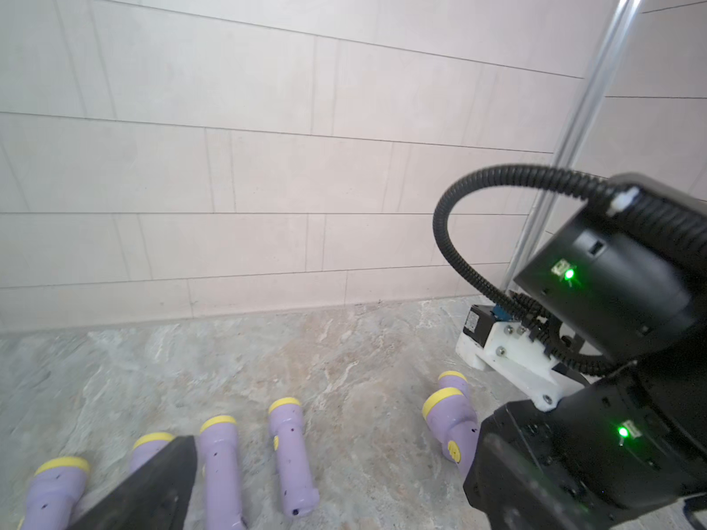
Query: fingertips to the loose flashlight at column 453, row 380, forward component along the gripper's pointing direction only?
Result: 25 cm.
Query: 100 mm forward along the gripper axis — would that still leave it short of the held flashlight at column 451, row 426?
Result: Yes.
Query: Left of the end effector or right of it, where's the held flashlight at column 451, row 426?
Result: Right.
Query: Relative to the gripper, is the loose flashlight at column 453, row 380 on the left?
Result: No.
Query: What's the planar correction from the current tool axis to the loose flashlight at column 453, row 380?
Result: 16 cm to the right, 22 cm down.
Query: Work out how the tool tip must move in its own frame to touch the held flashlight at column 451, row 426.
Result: 13 cm to the right, 21 cm down, 17 cm forward.
